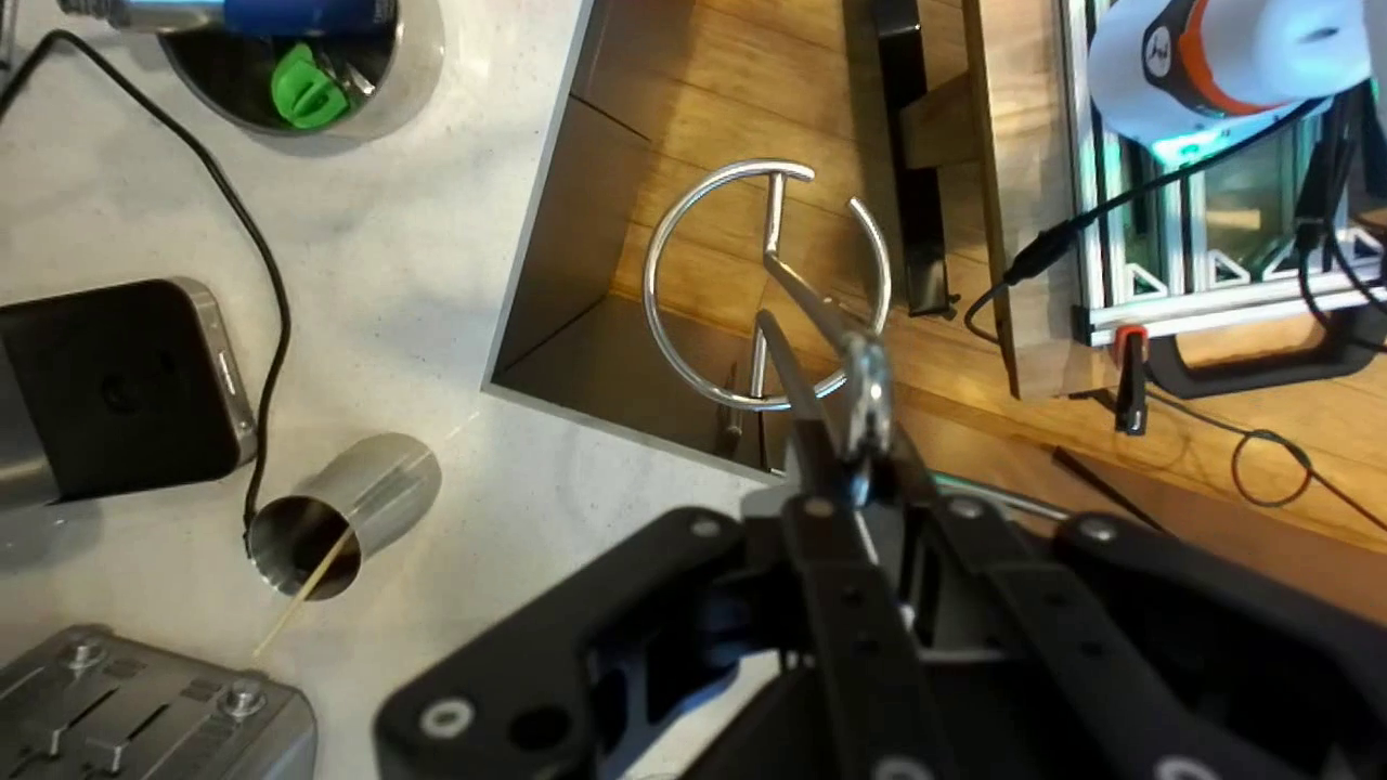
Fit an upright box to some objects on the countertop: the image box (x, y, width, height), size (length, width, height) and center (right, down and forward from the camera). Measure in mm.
- metal cup: [247, 433, 195, 167], [96, 80, 159], [-271, 94, 645] mm

